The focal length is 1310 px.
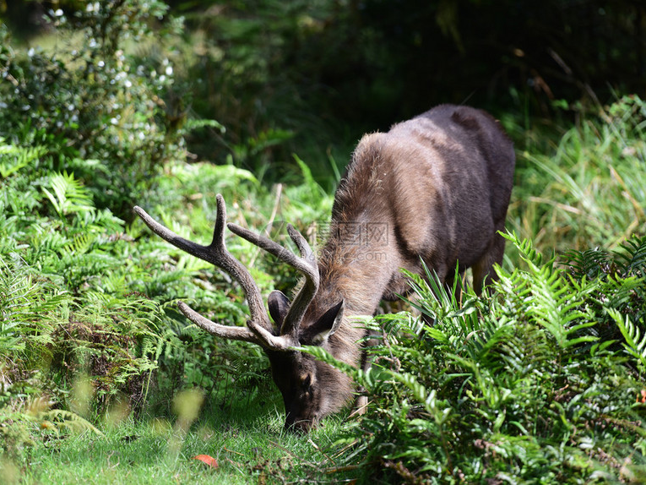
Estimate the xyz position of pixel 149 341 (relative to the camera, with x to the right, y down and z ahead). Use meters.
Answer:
(-1.20, 0.68, 8.99)

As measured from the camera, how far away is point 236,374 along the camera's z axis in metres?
9.45

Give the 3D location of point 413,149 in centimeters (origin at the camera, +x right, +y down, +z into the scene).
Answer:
(74, -76, 1076)

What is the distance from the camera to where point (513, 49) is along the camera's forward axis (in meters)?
18.8

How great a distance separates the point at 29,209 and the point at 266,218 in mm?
3987

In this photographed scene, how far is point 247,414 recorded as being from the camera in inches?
367

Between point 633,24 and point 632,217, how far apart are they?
18.8 ft

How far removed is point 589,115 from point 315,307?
9671 mm

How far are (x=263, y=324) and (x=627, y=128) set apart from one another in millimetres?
8662

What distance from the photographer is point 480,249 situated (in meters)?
11.7

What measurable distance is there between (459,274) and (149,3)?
4067 millimetres

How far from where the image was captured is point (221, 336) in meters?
8.43

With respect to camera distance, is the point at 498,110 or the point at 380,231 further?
the point at 498,110

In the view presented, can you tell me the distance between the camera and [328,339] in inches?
360

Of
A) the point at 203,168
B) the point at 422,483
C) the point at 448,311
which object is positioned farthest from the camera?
the point at 203,168

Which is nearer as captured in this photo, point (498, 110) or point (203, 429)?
point (203, 429)

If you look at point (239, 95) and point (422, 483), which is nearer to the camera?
point (422, 483)

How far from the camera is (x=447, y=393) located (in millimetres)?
7089

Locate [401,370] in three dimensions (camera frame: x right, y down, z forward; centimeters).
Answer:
(44, 72, 734)

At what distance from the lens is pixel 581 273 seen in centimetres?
851

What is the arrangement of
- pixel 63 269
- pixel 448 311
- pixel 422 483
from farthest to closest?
pixel 63 269 > pixel 448 311 > pixel 422 483

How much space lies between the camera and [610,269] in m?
8.28

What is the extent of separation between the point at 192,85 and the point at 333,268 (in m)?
5.45
